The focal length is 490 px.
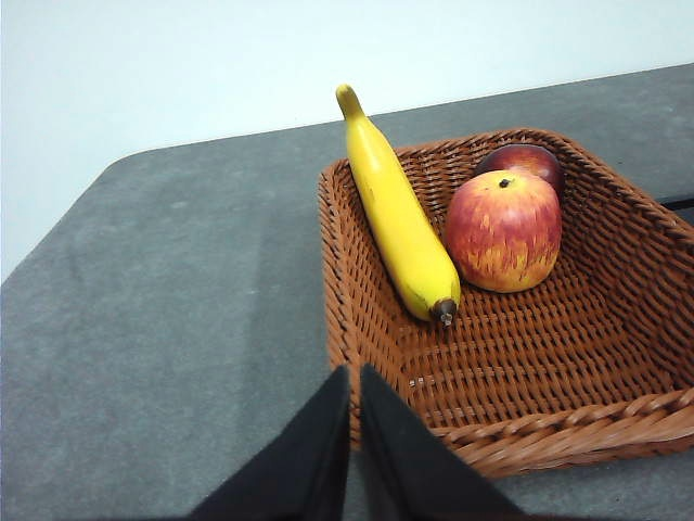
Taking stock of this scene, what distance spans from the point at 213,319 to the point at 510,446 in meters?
0.236

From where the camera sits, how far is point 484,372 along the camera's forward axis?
0.265 m

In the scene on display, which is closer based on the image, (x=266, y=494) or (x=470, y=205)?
(x=266, y=494)

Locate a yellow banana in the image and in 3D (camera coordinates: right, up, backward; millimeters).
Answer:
(399, 223), at (29, 25, -322)

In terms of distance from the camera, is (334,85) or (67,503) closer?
(67,503)

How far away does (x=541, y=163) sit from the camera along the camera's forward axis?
1.081ft

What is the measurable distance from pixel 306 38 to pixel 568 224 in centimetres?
46.1

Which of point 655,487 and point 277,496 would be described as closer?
point 277,496

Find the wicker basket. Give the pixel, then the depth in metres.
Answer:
(607, 413), 0.176 metres

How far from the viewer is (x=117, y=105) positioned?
2.212 ft

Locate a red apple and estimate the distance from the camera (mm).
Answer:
(502,230), 281 mm

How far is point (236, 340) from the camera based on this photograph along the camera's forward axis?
32.7 cm

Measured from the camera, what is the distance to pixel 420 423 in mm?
92

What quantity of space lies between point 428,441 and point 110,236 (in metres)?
0.478

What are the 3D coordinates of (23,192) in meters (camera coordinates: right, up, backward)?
(-0.480, 0.099, -0.716)

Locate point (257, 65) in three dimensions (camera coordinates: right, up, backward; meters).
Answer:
(-0.131, 0.263, -0.665)

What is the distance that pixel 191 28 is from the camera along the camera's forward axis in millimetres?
635

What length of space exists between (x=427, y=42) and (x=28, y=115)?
0.548 meters

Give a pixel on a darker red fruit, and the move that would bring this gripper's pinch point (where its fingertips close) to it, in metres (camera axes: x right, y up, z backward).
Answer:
(523, 161), offset (0.112, 0.097, -0.208)

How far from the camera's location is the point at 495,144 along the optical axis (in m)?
0.405

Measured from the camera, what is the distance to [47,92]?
65.6cm
